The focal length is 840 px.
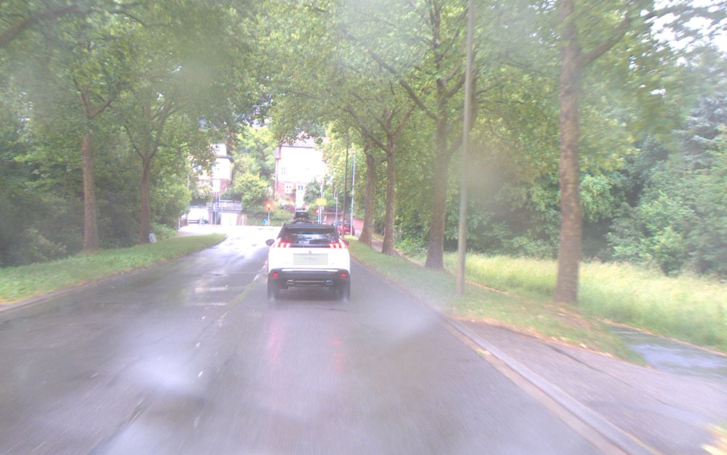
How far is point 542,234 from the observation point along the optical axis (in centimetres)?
6879

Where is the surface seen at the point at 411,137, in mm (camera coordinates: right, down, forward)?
(2609, -4748, 46290)

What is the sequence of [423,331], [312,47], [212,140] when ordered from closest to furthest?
[423,331], [312,47], [212,140]

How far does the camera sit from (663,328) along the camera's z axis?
2391 centimetres

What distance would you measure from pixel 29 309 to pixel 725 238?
3522cm

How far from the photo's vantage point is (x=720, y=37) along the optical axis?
1861 cm

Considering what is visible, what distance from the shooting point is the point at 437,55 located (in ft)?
90.8

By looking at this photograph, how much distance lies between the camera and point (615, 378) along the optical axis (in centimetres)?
948

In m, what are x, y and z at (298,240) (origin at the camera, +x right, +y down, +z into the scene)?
(-1.32, 0.26, 16.91)

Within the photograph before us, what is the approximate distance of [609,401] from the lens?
7799 mm

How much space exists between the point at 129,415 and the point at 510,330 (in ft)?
25.4

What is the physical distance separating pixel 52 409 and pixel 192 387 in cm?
144

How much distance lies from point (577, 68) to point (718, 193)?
2880cm

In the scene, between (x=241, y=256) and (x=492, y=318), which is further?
(x=241, y=256)

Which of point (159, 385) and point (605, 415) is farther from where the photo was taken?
point (159, 385)

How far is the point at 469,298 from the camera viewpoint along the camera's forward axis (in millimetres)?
16535

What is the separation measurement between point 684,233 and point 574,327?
116 ft

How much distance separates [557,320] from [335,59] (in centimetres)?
1954

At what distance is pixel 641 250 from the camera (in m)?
50.2

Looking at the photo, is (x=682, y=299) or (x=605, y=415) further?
(x=682, y=299)

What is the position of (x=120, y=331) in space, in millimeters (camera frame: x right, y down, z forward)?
(-3445, 1402, 11779)

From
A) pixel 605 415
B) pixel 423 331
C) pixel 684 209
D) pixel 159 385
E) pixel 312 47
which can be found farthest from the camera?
pixel 684 209

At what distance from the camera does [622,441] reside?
6.25 m
